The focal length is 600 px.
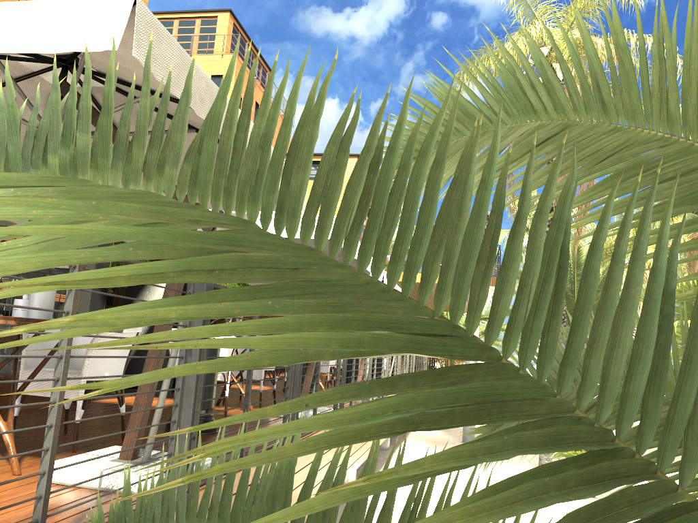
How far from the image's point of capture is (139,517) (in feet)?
4.73

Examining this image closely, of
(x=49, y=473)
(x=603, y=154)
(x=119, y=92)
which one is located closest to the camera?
(x=603, y=154)

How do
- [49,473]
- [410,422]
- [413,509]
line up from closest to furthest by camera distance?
[410,422] → [413,509] → [49,473]

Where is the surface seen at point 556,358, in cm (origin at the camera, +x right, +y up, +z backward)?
(71, -37, -207)

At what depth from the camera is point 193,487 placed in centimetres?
135

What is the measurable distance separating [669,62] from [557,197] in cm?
33

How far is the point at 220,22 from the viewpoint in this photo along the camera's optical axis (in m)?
32.6

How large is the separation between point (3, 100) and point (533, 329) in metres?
0.93

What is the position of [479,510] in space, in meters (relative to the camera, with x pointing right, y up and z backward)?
(0.06, -0.12, -0.27)

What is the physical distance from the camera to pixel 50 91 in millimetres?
3797

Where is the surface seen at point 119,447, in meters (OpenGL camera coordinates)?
(-1.26, -1.09, -3.32)

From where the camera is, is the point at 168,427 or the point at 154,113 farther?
the point at 168,427

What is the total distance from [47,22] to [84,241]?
1.93 meters

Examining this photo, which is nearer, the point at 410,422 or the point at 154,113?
the point at 410,422

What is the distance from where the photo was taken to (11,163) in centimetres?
84

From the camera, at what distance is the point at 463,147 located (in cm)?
176

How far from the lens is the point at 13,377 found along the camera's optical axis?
3232 millimetres

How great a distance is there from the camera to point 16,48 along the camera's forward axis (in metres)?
2.14

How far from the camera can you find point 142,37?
7.03 ft

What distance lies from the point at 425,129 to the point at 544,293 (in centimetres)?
145

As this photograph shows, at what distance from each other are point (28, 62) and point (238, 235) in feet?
12.1

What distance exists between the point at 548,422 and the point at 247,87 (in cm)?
58

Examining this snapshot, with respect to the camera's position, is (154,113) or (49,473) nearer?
(49,473)
